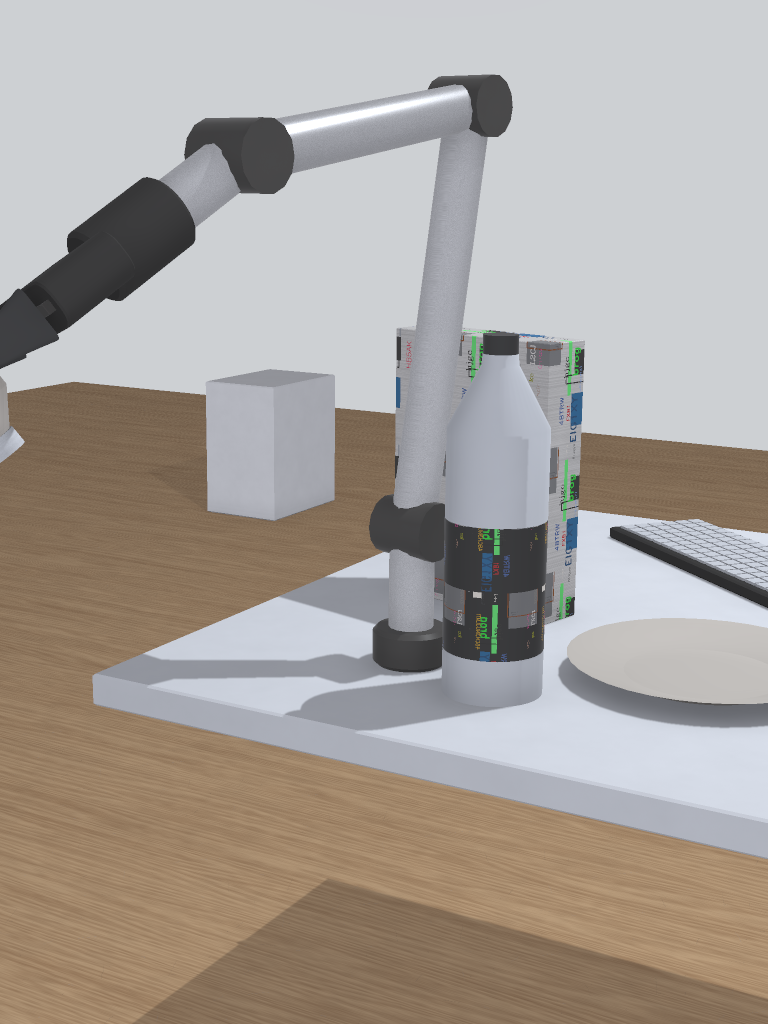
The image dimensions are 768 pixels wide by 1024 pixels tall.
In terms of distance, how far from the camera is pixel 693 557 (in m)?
1.736

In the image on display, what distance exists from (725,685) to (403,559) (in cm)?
30.5

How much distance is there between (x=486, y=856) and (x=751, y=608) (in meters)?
1.016

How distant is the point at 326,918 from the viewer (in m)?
2.265

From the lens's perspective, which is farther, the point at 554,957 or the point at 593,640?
the point at 554,957

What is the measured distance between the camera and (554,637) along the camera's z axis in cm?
148.9

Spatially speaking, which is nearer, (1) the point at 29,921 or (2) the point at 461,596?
(2) the point at 461,596

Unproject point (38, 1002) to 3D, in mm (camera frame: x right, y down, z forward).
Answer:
(-459, 652, 2031)

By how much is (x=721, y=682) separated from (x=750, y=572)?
1.138ft

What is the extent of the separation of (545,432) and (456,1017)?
3.415 feet

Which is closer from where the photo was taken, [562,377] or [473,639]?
[473,639]

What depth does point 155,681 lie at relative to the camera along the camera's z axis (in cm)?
135.0

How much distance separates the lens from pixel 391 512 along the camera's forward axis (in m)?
1.369

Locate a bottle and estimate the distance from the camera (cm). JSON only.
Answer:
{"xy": [496, 535], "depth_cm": 126.2}

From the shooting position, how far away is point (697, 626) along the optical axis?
1.476 m

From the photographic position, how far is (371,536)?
1.384 metres

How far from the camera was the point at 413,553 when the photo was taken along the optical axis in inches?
53.59

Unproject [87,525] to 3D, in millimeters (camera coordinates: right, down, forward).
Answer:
(-914, 42, 4709)
